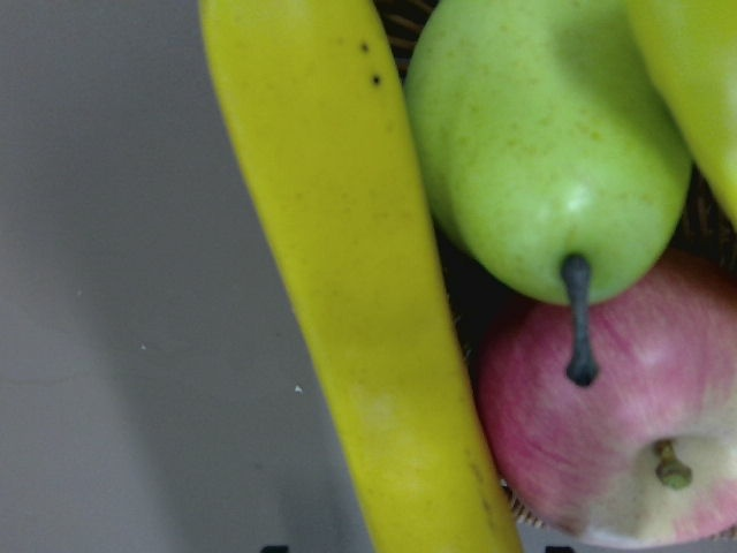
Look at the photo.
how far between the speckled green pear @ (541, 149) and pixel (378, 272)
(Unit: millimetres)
40 mm
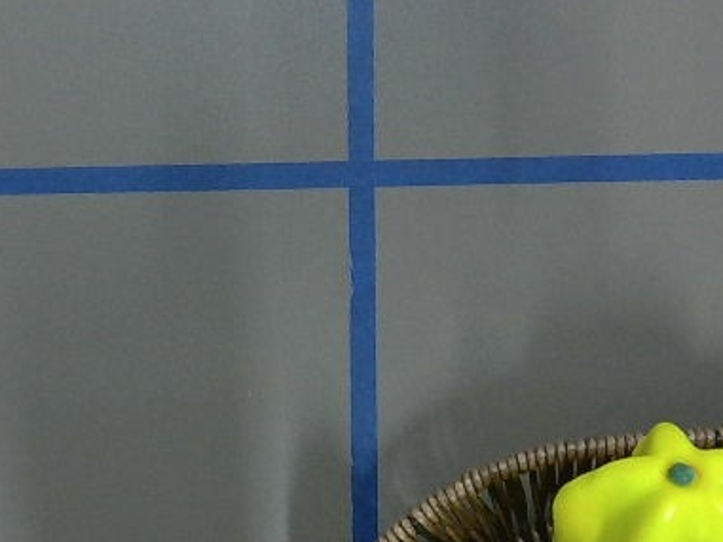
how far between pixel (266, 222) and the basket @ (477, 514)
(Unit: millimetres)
132 mm
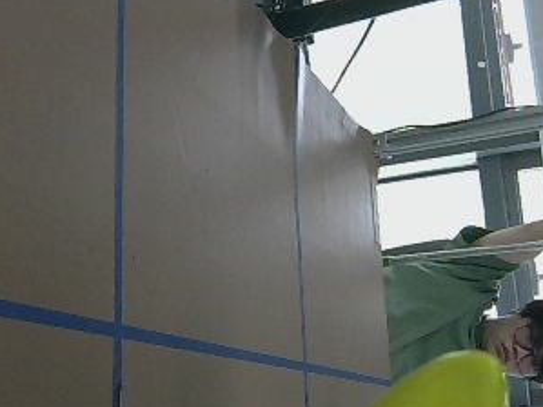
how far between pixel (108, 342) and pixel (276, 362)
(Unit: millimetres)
329 mm
